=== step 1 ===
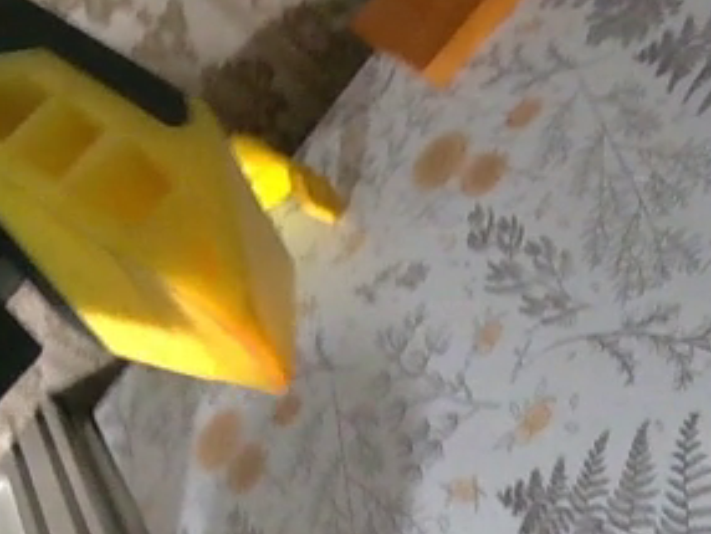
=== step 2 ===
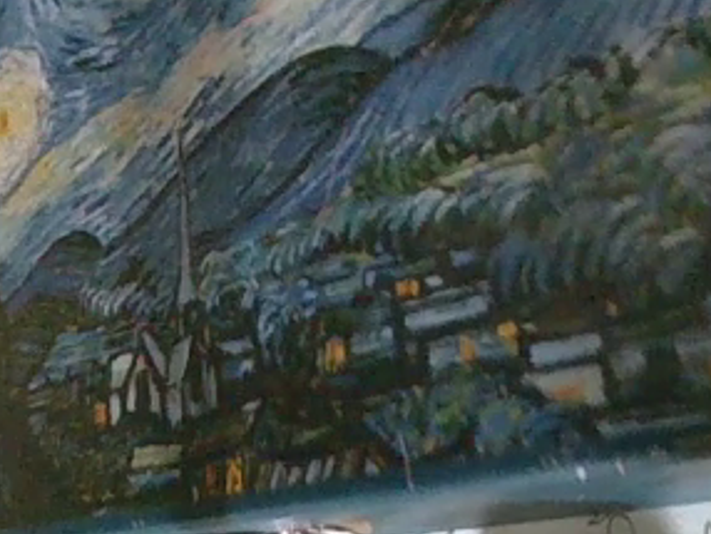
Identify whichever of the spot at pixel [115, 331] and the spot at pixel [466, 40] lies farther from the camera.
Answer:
I'd go with the spot at pixel [115, 331].
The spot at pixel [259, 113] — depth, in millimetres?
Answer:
Roughly 109 millimeters from the viewpoint.
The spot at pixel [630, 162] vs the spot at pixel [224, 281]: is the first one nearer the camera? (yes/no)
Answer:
Yes.
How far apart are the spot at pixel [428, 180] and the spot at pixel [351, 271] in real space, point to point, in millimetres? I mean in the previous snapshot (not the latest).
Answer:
roughly 67 millimeters
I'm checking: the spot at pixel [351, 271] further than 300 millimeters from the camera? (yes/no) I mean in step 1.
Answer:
Yes.
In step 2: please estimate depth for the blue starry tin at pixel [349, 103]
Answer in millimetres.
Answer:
That's 100 millimeters.
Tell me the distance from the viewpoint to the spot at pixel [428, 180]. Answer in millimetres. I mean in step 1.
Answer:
550 millimeters.
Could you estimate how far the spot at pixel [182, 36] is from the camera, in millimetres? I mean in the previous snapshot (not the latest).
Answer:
The camera is 699 millimeters from the spot at pixel [182, 36].
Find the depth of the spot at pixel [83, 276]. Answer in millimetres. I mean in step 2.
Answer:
That's 123 millimeters.
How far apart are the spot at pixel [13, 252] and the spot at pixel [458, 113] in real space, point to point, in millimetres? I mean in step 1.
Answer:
About 424 millimeters apart.
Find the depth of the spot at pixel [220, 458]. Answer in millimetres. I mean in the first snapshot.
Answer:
It's roughly 547 millimeters from the lens.
